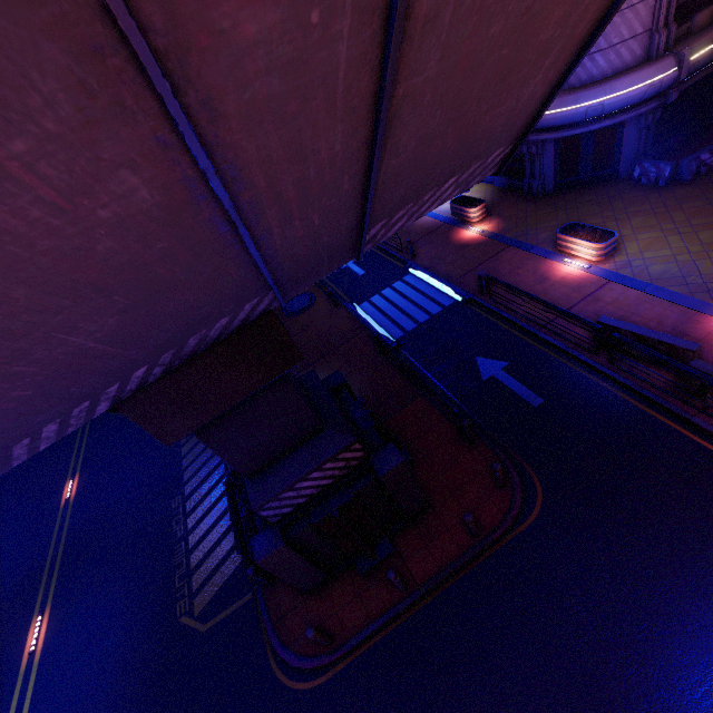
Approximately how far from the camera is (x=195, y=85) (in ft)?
6.05

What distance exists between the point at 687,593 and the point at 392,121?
10.2m

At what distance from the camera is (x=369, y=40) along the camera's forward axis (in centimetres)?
222

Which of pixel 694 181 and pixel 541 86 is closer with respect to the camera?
pixel 541 86

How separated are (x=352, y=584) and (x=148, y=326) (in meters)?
8.66

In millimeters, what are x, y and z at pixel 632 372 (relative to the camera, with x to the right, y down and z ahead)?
(8115, 475, 10492)

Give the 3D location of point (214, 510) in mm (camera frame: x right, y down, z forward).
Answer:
(-5111, 5552, 12828)

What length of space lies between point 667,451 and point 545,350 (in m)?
4.52

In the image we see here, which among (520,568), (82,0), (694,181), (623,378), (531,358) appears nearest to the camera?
(82,0)

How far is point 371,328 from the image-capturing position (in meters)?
16.5

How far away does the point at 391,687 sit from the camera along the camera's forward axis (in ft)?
25.7

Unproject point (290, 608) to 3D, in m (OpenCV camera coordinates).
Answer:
(-1.76, 6.71, 9.48)

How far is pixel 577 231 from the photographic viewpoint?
14758 mm

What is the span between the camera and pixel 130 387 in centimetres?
498

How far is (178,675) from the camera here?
31.2ft

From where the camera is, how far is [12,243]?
203 cm

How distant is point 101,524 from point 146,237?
54.2ft

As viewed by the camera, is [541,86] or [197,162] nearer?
[197,162]

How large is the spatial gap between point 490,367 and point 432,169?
9592mm

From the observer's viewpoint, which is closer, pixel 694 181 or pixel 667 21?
pixel 667 21

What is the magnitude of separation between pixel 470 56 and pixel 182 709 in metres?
13.9

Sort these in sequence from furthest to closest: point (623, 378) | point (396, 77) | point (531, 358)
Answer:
1. point (531, 358)
2. point (623, 378)
3. point (396, 77)

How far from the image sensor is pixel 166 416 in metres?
5.67
